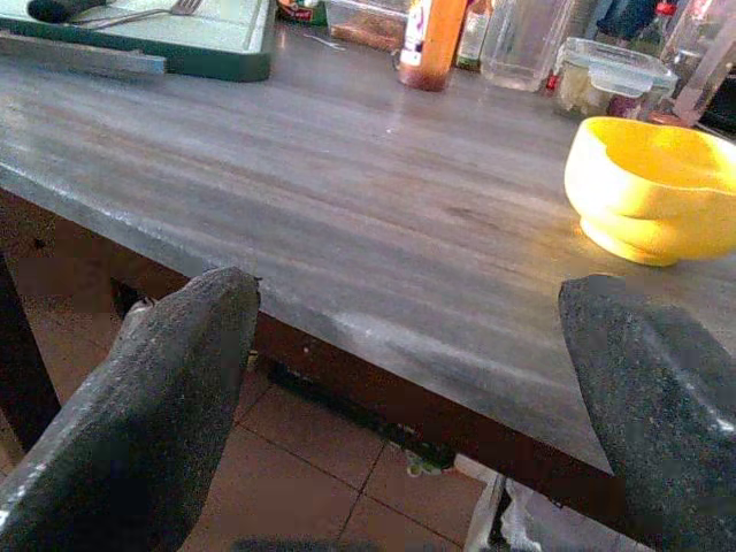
(1) Distance of the bowl at [650, 185] from the lens? Reply in plain English.
Solution: The bowl at [650, 185] has a depth from the camera of 20.2 centimeters.
(2) Is the spot at pixel [450, 503] located more distant from the camera compared to the spot at pixel [451, 105]?
Solution: Yes.
(3) Work out how far the spot at pixel [188, 488] is from the camera's viewpoint. Reply in plain English.
Solution: From the lens, the spot at pixel [188, 488] is about 6.8 centimeters away.
(4) What's the depth to the spot at pixel [217, 458]? Reply in plain English.
Solution: In this image, the depth of the spot at pixel [217, 458] is roughly 7.8 centimeters.
(5) Measure how far the spot at pixel [451, 105] and the bowl at [650, 185] are from each other. Reply in plain English.
Solution: The spot at pixel [451, 105] and the bowl at [650, 185] sit about 27.7 centimeters from each other.
(6) Which of the spot at pixel [384, 198] or the spot at pixel [451, 441] is the shorter distance from the camera? Reply in plain English.
Solution: When the spot at pixel [384, 198] and the spot at pixel [451, 441] are compared by distance to the camera, the closer is the spot at pixel [451, 441].
